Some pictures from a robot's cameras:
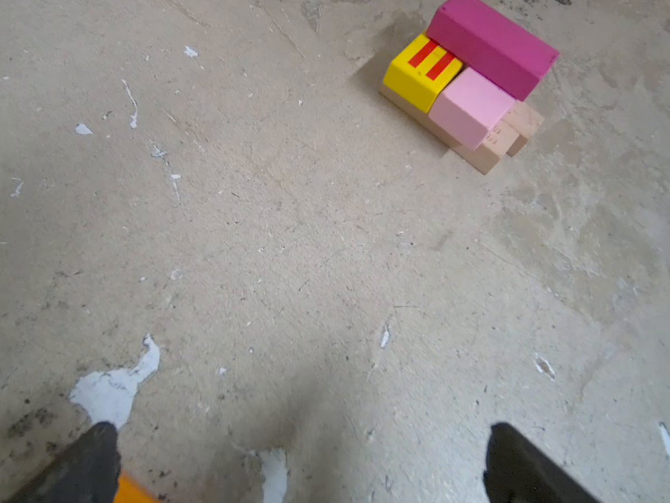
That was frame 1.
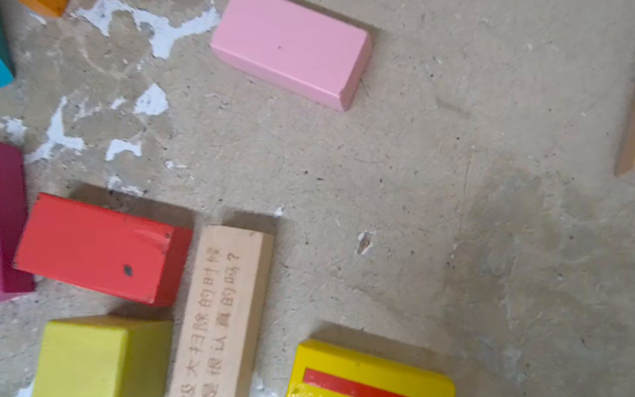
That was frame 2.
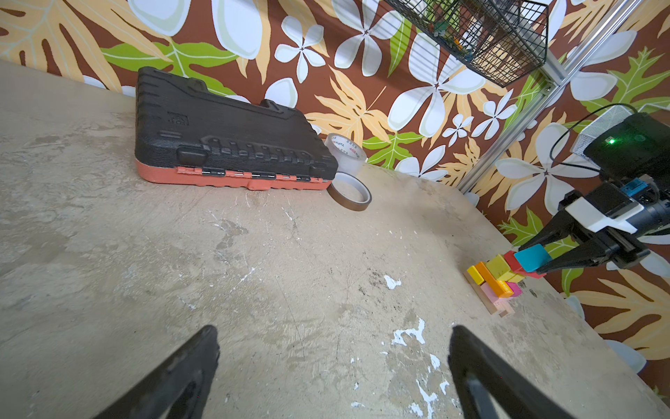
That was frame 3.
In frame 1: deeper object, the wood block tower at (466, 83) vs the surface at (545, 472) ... the wood block tower at (466, 83)
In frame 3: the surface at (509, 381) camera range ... 6.6 cm
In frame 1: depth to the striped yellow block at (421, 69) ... 19.1 cm
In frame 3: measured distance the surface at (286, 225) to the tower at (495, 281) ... 34.5 cm
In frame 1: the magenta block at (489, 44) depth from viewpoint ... 18.8 cm
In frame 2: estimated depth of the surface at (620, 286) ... 14.8 cm
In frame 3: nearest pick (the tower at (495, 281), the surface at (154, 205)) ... the surface at (154, 205)
